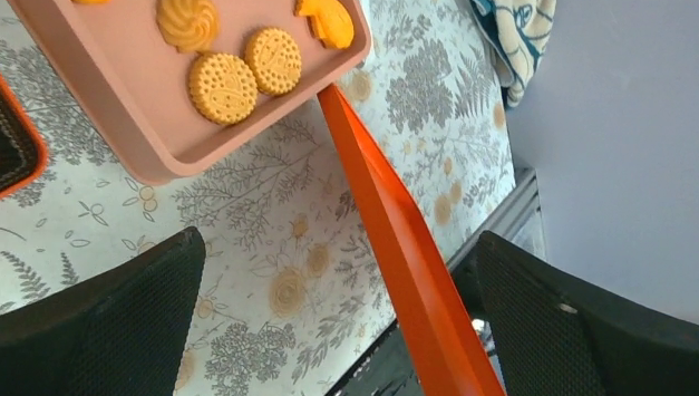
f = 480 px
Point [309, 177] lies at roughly 41.1cm from the camera.
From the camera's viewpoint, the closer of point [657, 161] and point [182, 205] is point [182, 205].
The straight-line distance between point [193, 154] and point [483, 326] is 42.3cm.
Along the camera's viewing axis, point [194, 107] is 30.4cm out.
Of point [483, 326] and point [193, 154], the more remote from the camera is point [483, 326].
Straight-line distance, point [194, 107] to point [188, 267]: 19.4cm.
